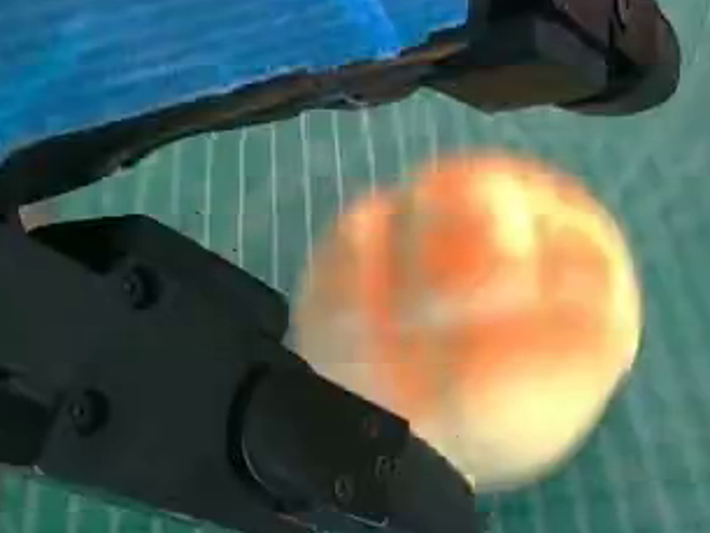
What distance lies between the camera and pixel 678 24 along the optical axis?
304 millimetres

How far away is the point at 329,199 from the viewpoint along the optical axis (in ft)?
0.906

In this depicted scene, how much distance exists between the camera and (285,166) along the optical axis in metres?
0.286

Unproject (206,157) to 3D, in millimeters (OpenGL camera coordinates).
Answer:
(-45, 34, -293)

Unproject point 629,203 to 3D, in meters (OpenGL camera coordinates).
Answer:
(0.080, 0.018, -0.258)

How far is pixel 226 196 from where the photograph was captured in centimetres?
28.1

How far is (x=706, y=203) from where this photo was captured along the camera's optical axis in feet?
0.836

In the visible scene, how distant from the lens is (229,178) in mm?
286

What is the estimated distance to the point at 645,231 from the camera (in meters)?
0.252

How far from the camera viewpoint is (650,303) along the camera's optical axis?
23.6 centimetres

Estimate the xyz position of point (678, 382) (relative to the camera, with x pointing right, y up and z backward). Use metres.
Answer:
(0.081, -0.029, -0.220)

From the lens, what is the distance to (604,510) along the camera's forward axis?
0.665 feet
